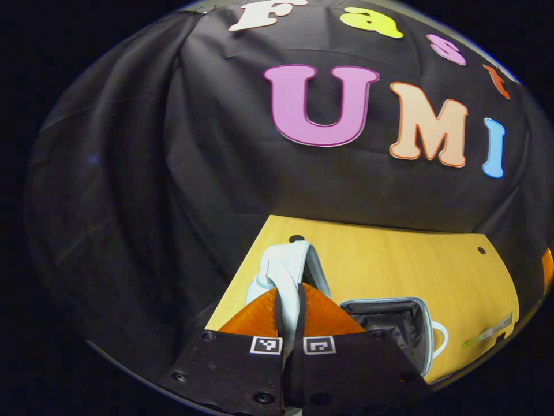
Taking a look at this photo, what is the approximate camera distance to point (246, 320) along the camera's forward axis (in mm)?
81

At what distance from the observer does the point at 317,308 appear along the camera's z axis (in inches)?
3.64

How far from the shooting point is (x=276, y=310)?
9.2cm

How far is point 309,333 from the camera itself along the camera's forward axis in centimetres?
6.8

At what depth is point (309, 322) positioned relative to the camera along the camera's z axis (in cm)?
7.8

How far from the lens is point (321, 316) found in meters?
0.084
